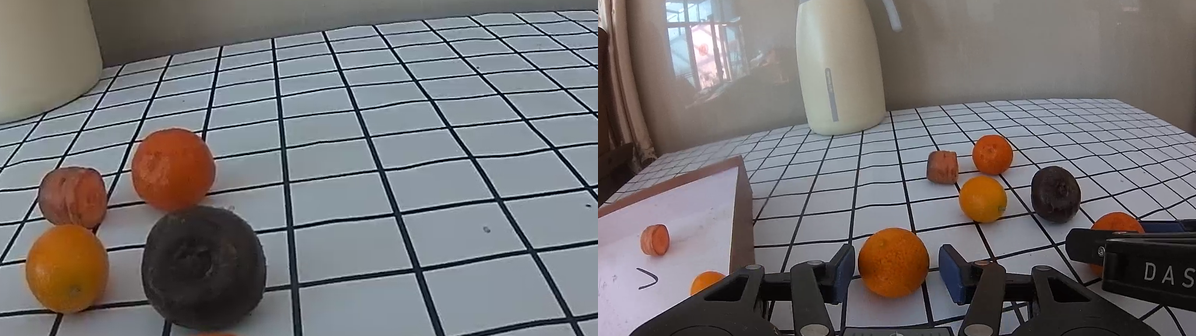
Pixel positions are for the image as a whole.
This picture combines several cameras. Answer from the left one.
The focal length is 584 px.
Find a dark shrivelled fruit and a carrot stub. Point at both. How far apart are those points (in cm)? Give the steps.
Dark shrivelled fruit: at (205, 267), depth ≈ 19.3 cm
Carrot stub: at (74, 197), depth ≈ 26.8 cm
Difference across the image ≈ 7.1 cm
Depth difference = 26.8 − 19.3 = 7.5 cm
Total distance = √(difference across the image² + depth difference²) = √(7.1² + 7.5²) = 10.3 cm
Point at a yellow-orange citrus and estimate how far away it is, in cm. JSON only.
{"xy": [69, 267], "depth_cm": 21.1}
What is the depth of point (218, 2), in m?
0.526
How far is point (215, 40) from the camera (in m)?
0.545
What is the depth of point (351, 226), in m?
0.243
